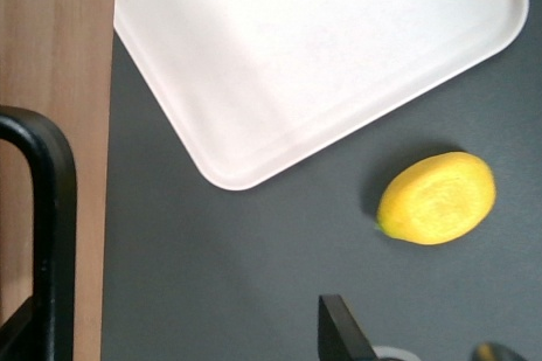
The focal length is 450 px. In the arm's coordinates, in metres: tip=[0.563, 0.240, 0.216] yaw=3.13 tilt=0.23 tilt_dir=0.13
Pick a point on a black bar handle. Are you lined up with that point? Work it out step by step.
Black bar handle: pixel (53, 241)
Spot straight below the gripper: (261, 168)
Offset right in the image ≈ -0.024 m
Offset up in the image ≈ 0.035 m, after correcting for the viewing angle (in raw pixels, the point is below the landing spot)
Image right, in the arm's axes = (cos(yaw), sin(yaw)) = (cos(3.13), sin(3.13)) = (-1.000, 0.012)
Image up, in the arm's axes = (-sin(yaw), cos(yaw)) = (-0.012, -1.000)
Move = offset right · image right + offset up · image up = -0.024 · (-1.000, 0.012) + 0.035 · (-0.012, -1.000) = (0.024, -0.035) m
New position = tip + move = (0.563, 0.240) + (0.024, -0.035) = (0.587, 0.205) m
Length of the move = √(0.024² + (-0.035)²) = 0.042 m
Lined up (within 0.02 m)? 0.042 ≥ 0.02, so no
